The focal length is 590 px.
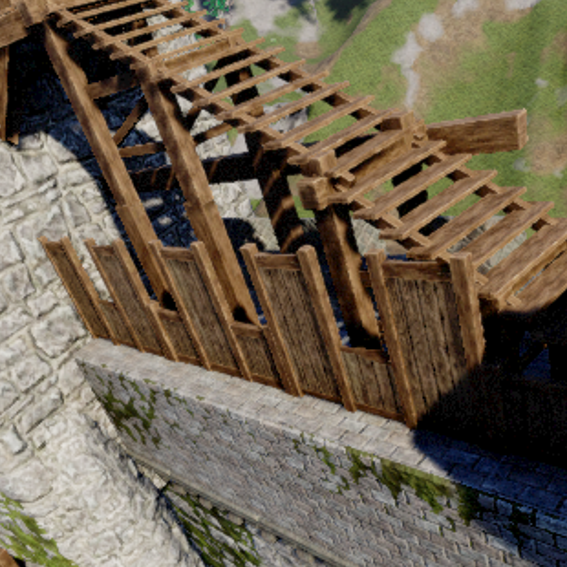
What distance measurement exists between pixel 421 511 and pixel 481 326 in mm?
2301

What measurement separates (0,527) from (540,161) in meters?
53.0

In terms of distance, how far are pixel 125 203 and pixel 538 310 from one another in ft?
23.1

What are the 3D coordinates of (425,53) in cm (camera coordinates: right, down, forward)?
(1515, -2337, 6637)

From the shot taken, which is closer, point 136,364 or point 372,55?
point 136,364

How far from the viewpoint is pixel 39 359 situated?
11195 millimetres

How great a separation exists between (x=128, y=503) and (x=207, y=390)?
457 centimetres

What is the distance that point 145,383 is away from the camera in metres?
9.88

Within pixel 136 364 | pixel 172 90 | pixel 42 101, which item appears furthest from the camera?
pixel 42 101

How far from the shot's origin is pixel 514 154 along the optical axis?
55500 mm

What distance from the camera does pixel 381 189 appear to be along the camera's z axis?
58.6 metres

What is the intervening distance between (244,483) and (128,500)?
381 cm

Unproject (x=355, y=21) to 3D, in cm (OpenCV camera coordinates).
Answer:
(894, -3056, 7683)

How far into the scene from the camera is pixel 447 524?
19.6 feet

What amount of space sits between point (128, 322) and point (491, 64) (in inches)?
2504

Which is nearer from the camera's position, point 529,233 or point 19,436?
point 19,436

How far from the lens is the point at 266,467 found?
833 cm

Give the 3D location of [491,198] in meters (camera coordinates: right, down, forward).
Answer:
(2.40, -0.92, 6.91)

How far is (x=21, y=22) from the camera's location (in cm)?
955

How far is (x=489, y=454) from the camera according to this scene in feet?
19.1

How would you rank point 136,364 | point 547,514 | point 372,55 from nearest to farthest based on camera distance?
1. point 547,514
2. point 136,364
3. point 372,55

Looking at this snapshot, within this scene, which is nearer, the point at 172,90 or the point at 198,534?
the point at 172,90

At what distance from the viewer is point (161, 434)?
10640 millimetres
